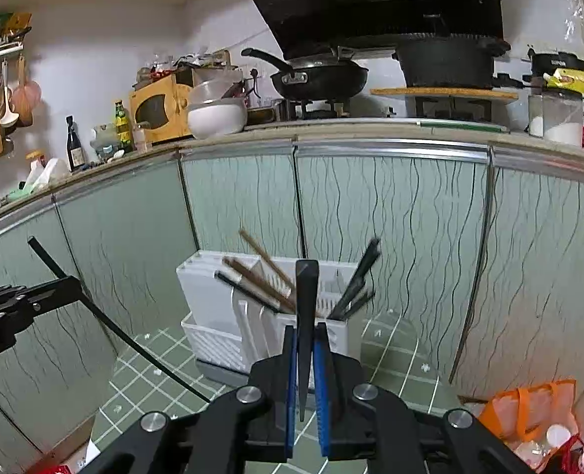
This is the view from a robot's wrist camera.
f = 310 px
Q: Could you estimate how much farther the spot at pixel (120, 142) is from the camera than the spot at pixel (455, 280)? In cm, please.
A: 59.7
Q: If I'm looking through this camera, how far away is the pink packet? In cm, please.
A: Pink packet not found
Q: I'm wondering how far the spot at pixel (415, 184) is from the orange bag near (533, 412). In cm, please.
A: 58.9
